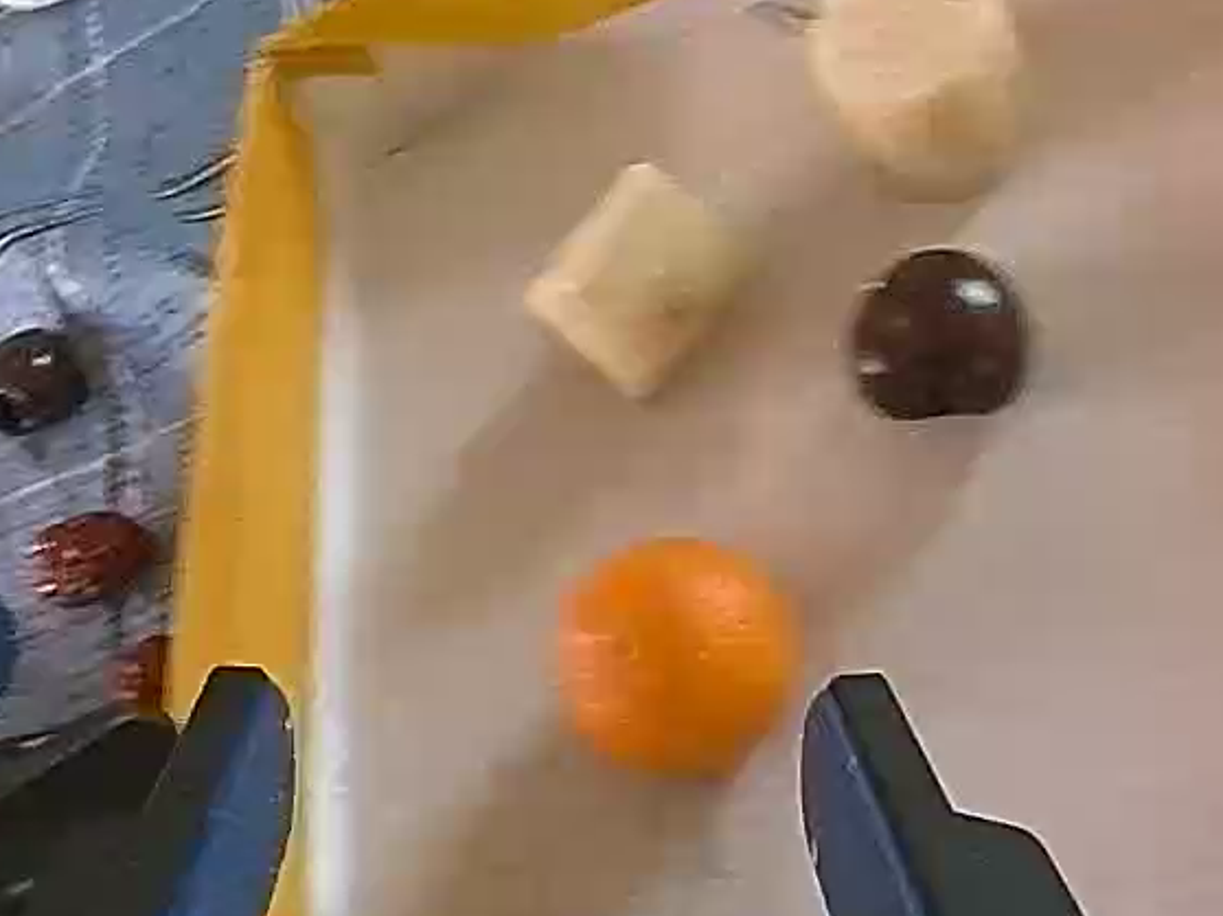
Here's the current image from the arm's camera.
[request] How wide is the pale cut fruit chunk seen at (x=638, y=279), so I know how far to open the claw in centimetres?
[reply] 2.9 cm.
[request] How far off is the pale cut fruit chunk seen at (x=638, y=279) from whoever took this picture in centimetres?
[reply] 22.9 cm.
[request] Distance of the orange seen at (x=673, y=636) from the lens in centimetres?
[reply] 19.2 cm.
